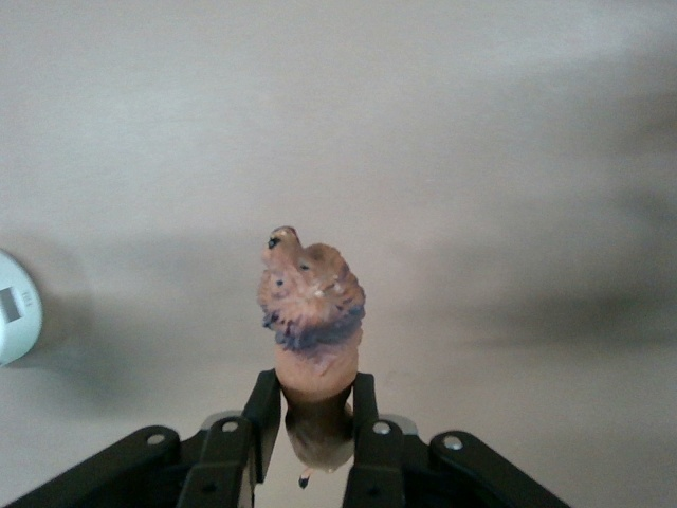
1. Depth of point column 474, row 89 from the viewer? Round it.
11 inches
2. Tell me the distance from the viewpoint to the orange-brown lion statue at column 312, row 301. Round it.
5 inches
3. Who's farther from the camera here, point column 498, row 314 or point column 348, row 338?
point column 498, row 314
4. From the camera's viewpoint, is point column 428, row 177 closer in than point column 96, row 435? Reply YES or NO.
YES
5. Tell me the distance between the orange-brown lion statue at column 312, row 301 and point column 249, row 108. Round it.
9 inches
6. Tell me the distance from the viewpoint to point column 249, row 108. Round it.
12 inches
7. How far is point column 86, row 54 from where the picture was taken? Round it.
12 inches
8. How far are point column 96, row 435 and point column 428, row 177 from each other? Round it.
15 inches
